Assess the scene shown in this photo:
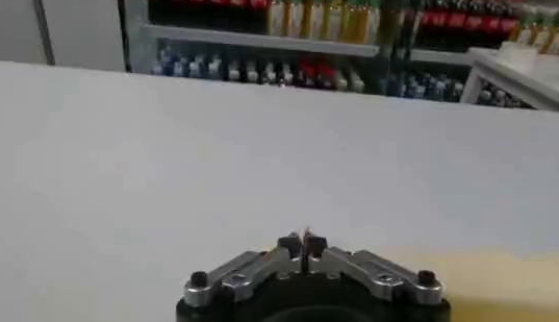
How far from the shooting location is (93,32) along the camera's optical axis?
178.5 centimetres

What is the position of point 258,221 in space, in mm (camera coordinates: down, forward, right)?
(52, 300, -18)

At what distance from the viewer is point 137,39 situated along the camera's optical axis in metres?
1.22

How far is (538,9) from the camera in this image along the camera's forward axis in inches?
51.24

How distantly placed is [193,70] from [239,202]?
1.07m

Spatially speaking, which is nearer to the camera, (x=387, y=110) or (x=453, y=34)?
(x=387, y=110)

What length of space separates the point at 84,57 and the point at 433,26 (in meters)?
1.73

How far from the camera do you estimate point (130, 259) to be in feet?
0.82

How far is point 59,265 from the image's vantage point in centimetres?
24.0

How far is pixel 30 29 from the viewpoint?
1.76m

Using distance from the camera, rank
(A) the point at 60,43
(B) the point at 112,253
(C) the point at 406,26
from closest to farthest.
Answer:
(B) the point at 112,253 < (C) the point at 406,26 < (A) the point at 60,43

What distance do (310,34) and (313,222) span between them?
43.52 inches

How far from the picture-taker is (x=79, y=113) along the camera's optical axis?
441 millimetres

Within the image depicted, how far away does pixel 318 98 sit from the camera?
1.868 feet

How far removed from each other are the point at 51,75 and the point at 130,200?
1.190ft

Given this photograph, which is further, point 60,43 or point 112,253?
point 60,43

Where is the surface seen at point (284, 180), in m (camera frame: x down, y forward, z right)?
(0.020, 0.357, 0.005)

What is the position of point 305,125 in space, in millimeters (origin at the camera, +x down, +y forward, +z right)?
(-49, 477, 36)

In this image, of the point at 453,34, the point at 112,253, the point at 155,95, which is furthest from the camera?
the point at 453,34

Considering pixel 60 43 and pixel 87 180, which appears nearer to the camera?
pixel 87 180

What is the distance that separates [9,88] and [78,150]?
22.3cm

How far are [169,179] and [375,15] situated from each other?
1170mm

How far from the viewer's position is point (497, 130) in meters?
0.53
